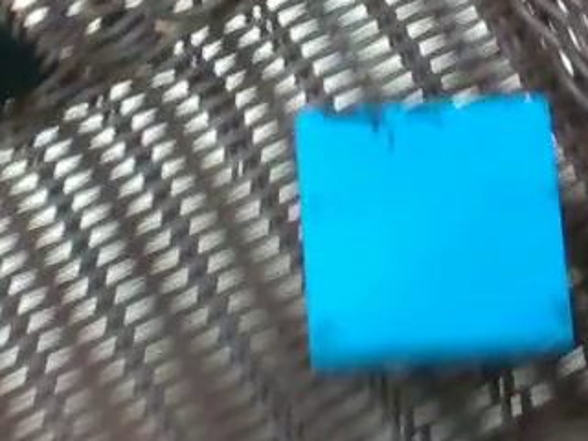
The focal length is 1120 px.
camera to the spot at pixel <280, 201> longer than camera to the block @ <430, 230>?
yes
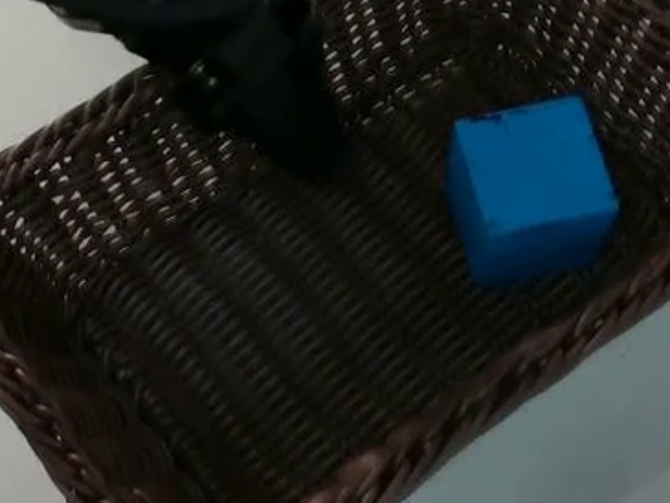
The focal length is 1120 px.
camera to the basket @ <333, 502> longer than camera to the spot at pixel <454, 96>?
no
